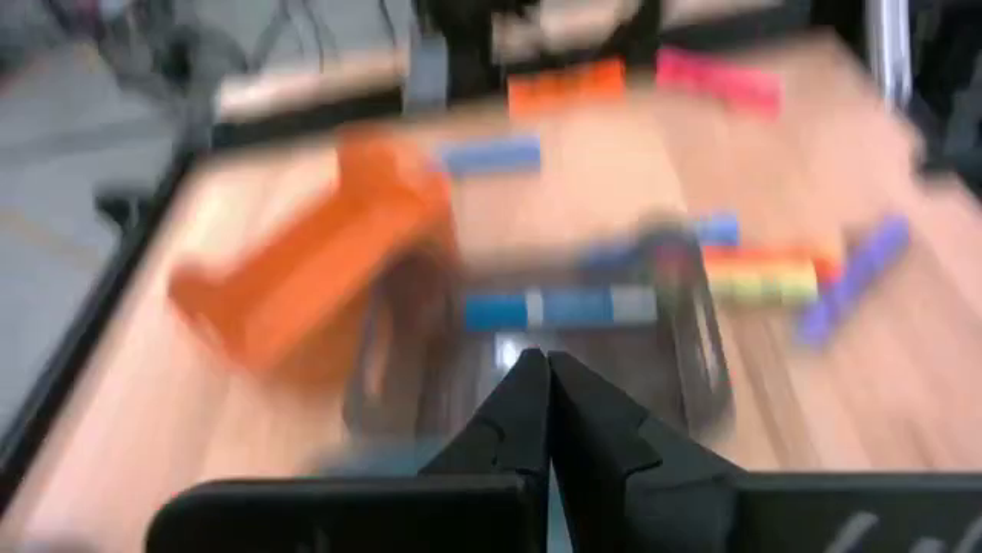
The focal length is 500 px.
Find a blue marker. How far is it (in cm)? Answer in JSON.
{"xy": [619, 306], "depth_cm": 34.6}
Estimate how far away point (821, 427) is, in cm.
28.2
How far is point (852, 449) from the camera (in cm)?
27.2
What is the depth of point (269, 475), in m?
0.34
